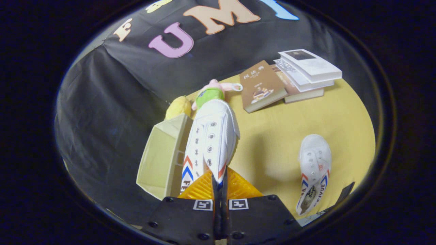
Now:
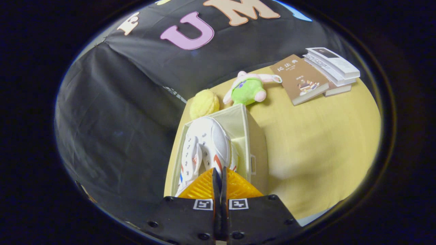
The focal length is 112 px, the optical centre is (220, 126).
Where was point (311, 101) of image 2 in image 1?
[267, 108]
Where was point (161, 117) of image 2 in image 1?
[147, 118]
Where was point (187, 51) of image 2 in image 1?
[171, 59]
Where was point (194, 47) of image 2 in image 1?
[176, 56]
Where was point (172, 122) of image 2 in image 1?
hidden
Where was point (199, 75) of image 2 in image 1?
[181, 81]
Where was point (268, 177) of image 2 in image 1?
hidden
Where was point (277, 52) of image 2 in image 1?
[253, 58]
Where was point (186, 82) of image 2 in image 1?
[170, 87]
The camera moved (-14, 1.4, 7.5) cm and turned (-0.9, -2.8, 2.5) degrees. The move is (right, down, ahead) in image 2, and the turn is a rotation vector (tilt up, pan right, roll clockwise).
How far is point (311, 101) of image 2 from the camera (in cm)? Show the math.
Match in image 1: (267, 108)
Lens distortion: too large to triangulate
Depth ≈ 29.4 cm
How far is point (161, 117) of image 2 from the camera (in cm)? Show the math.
Match in image 1: (147, 118)
Lens distortion: too large to triangulate
Depth ≈ 75.4 cm
